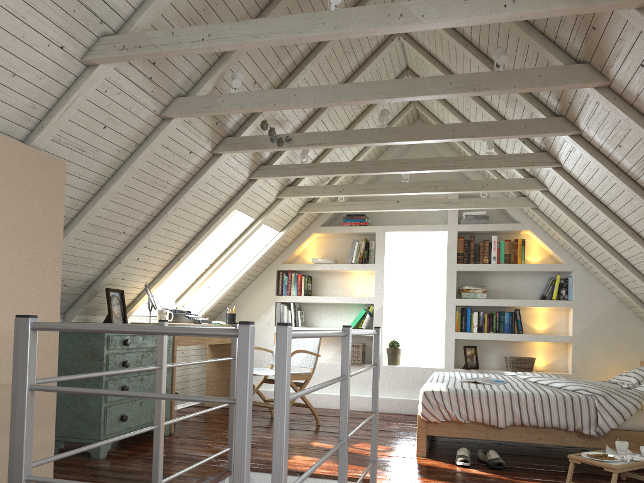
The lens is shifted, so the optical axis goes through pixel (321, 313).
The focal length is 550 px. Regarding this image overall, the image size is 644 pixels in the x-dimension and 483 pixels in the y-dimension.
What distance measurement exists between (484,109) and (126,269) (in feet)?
8.69

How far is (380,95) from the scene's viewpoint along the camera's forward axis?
100 inches

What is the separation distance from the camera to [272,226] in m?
5.02

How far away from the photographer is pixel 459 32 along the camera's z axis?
10.2ft

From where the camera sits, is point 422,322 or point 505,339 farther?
point 422,322

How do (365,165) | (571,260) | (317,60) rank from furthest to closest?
(571,260), (365,165), (317,60)

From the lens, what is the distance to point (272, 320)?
5762 mm

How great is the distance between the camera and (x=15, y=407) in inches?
62.8

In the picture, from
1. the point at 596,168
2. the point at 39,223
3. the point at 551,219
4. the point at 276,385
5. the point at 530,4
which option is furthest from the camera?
the point at 551,219

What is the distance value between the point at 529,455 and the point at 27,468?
10.3ft

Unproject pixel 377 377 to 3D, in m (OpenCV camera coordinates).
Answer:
(0.29, 0.33, 2.88)

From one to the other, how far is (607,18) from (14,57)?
2.18 m

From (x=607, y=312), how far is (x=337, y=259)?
261cm

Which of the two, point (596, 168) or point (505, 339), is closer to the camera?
point (596, 168)

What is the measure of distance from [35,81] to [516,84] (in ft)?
6.55

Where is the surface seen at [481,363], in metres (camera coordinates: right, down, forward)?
(1.56, 0.49, 5.42)

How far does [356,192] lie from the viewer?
4.41m

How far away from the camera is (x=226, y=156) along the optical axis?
3.50 meters

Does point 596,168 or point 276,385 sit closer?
point 276,385

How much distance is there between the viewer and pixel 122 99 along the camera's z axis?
259 cm

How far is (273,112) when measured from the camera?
3562 millimetres

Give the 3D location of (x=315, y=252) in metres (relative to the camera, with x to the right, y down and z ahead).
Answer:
(-0.07, -0.65, 5.88)

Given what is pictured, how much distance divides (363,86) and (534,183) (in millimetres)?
2041
